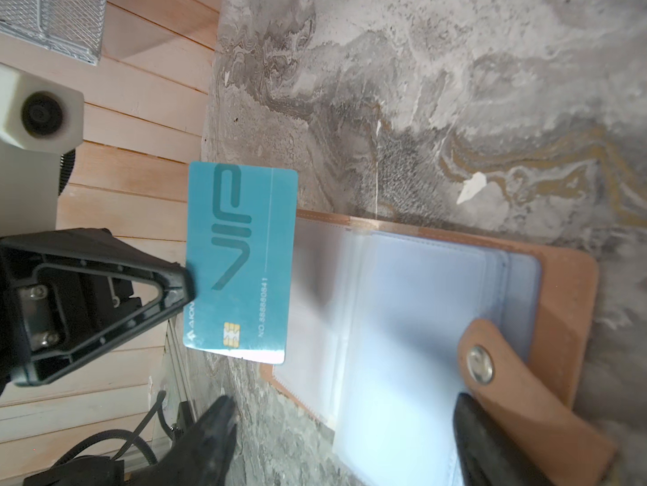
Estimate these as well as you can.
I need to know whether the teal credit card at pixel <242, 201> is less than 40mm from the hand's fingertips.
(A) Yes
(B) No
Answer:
B
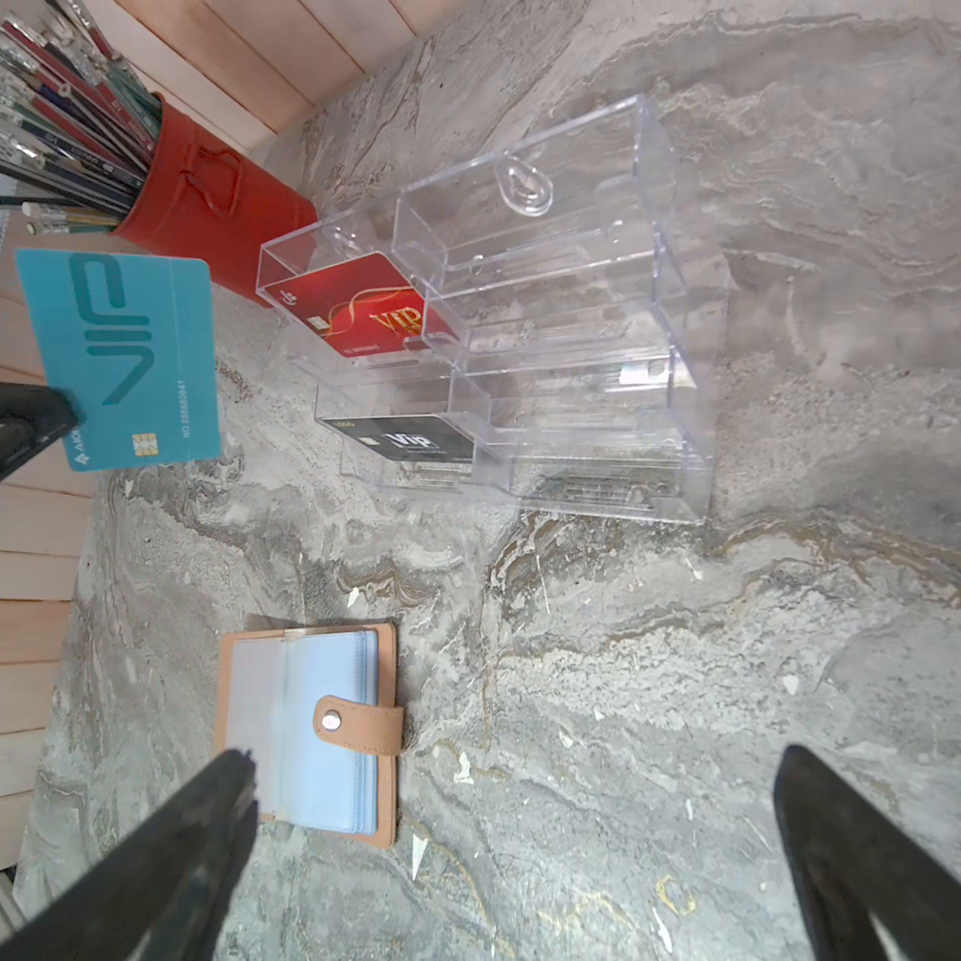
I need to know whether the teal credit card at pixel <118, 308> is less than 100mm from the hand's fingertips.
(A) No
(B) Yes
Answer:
A
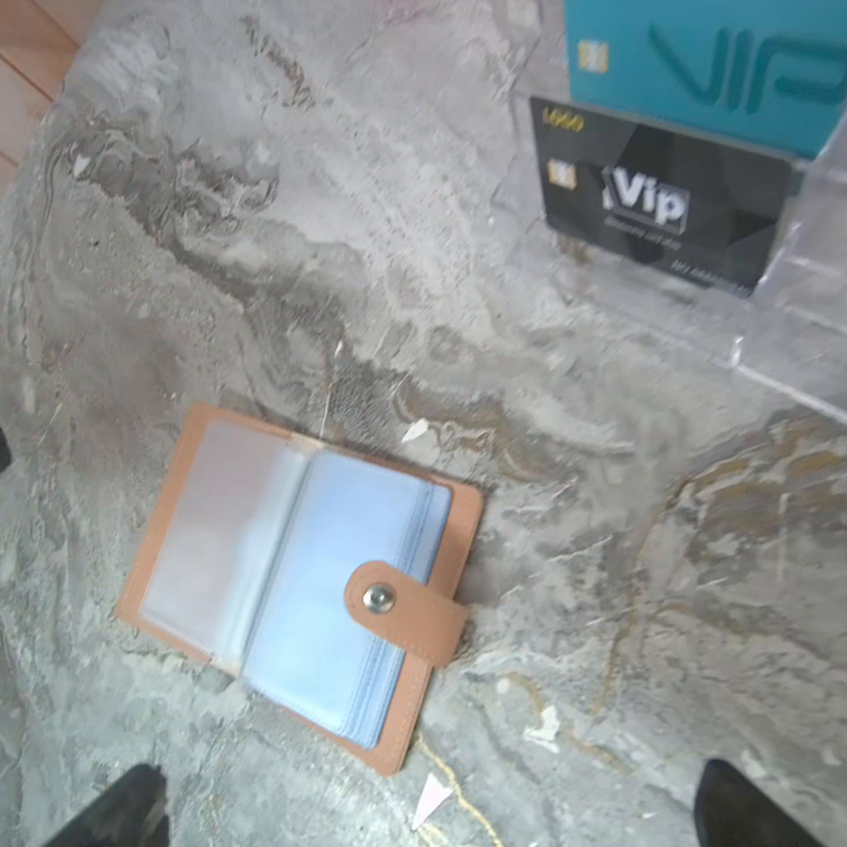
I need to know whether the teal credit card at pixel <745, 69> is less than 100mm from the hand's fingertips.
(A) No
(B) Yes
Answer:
A
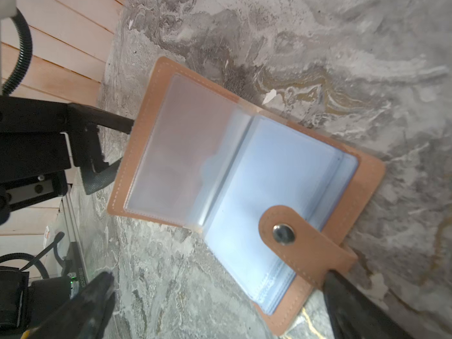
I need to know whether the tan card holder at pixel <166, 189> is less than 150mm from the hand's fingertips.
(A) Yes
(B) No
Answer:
A
